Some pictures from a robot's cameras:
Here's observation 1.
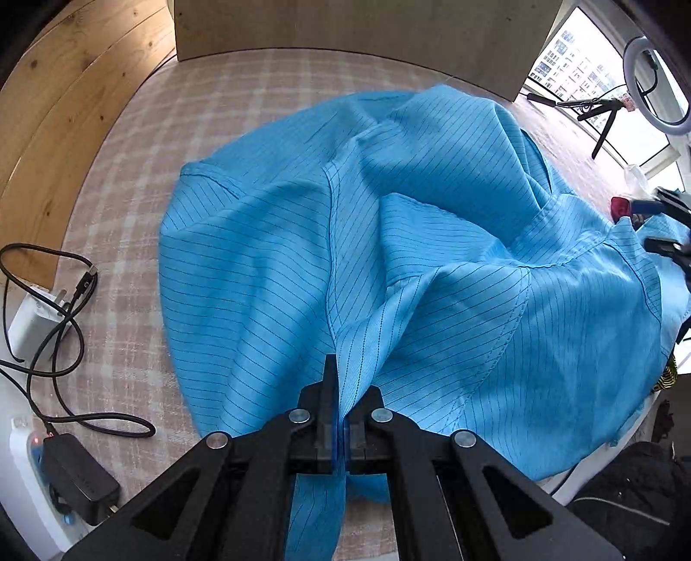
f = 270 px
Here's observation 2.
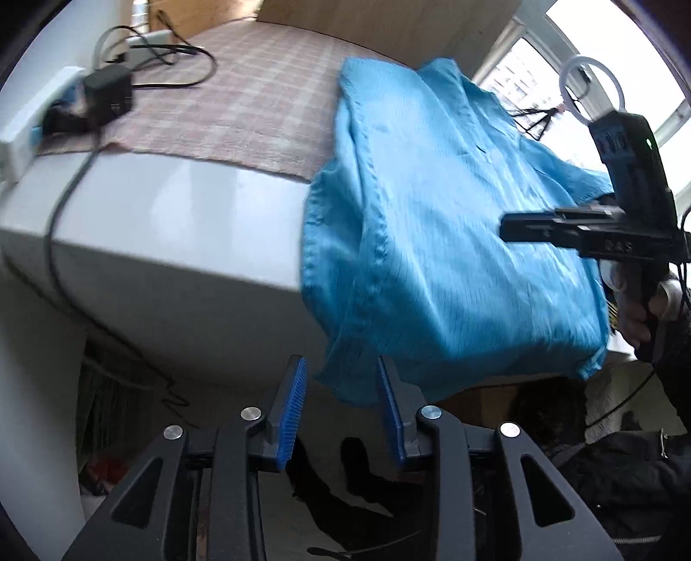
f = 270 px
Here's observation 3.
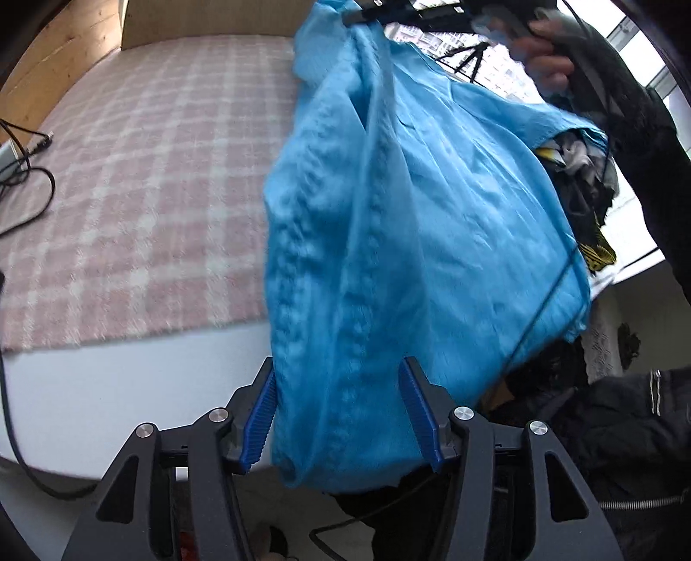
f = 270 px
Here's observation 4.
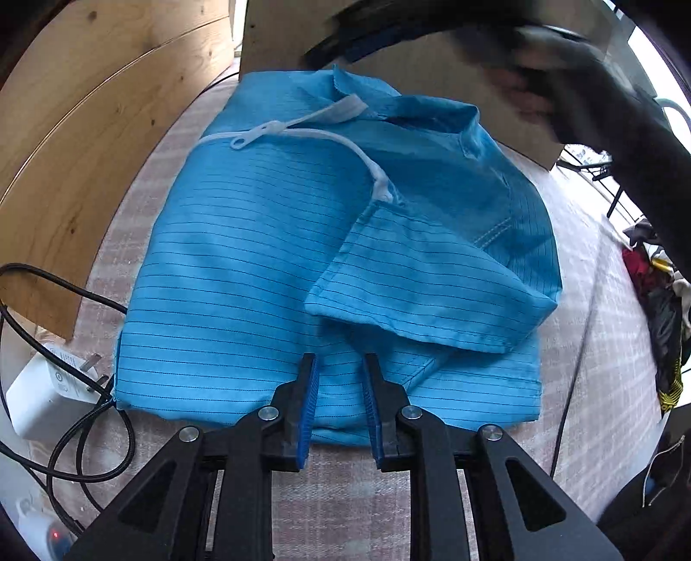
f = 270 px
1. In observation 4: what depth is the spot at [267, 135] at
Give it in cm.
13.0
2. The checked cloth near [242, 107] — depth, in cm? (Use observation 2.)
17.1
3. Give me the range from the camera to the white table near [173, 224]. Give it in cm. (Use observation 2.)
11.5
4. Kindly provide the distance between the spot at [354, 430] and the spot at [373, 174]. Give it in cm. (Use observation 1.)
16.3
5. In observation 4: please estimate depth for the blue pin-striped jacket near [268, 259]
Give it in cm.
10.9
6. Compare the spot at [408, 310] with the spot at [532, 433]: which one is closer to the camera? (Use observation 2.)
spot at [408, 310]
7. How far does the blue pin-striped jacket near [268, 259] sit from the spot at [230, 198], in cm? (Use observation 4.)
3.6
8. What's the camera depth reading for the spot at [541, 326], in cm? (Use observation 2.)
19.9
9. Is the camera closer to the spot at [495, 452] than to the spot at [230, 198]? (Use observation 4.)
yes
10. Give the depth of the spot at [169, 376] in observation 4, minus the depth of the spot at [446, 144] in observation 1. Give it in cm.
-8.0
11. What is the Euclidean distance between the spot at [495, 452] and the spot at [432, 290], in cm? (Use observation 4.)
7.5
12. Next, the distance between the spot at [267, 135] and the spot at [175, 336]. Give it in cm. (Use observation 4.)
11.7
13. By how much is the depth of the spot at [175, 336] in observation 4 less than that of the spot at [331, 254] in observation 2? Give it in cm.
4.9
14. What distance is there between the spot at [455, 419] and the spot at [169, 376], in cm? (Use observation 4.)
13.1
